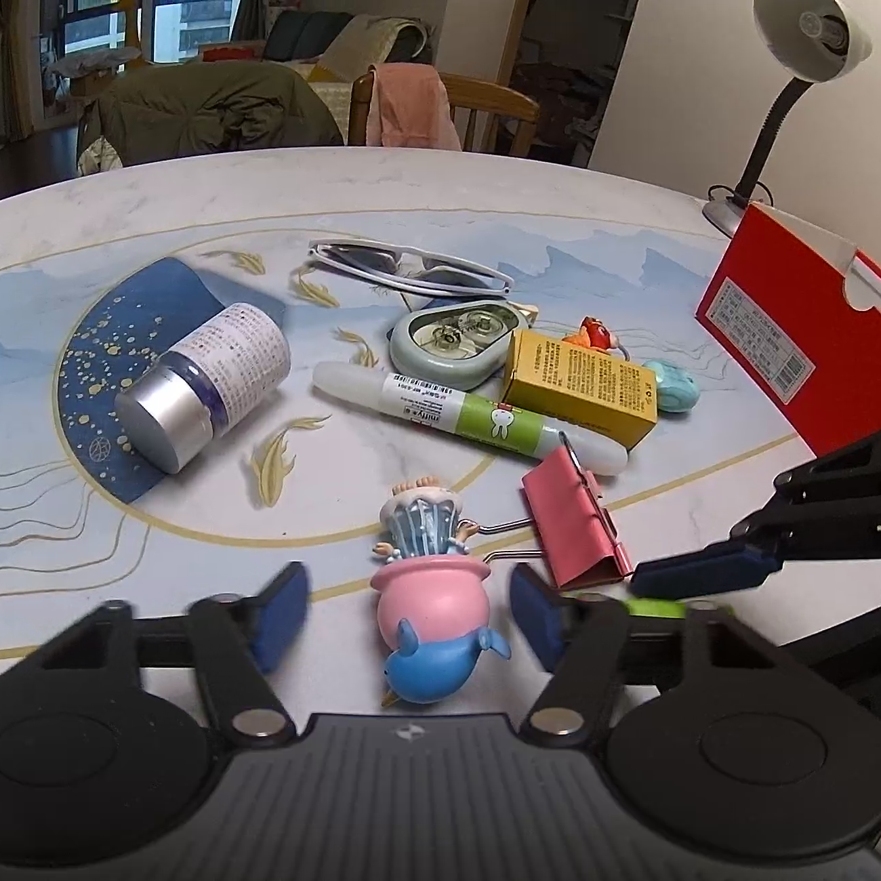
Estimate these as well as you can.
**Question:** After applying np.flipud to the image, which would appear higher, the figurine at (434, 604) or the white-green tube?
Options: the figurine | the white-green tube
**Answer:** the figurine

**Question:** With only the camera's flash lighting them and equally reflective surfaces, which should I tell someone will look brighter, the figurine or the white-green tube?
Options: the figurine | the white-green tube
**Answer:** the figurine

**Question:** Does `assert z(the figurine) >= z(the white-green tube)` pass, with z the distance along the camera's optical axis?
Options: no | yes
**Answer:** no

